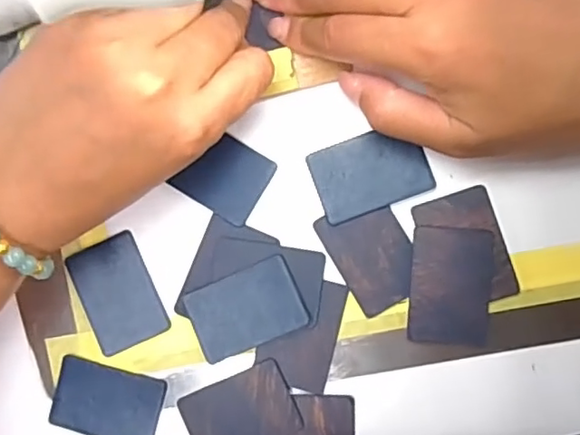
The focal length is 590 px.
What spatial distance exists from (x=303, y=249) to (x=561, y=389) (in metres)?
0.135

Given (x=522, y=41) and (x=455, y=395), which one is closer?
(x=522, y=41)

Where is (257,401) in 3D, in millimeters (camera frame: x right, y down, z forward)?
(-15, 85, 274)

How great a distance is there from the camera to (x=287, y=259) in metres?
0.274

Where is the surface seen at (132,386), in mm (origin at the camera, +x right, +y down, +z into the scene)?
(-75, 80, 283)

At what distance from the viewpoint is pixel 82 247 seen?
0.286 m

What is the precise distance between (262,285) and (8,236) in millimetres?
110

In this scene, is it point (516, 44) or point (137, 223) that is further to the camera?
point (137, 223)

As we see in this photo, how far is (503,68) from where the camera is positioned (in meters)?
0.218

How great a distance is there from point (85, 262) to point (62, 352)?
4.5 cm

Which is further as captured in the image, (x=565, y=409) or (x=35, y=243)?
(x=565, y=409)

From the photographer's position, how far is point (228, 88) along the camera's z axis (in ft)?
0.724

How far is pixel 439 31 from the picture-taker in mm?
218

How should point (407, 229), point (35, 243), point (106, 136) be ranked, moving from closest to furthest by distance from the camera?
1. point (106, 136)
2. point (35, 243)
3. point (407, 229)

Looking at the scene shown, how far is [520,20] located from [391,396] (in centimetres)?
18.1

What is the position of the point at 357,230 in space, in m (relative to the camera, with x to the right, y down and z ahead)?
(0.031, 0.006, 0.274)

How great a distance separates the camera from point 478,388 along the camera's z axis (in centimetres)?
28.5

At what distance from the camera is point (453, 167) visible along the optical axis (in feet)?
0.894

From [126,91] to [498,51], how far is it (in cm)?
13.3

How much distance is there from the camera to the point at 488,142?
239 millimetres

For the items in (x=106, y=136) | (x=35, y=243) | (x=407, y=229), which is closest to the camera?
(x=106, y=136)

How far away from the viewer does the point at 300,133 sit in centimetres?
28.1
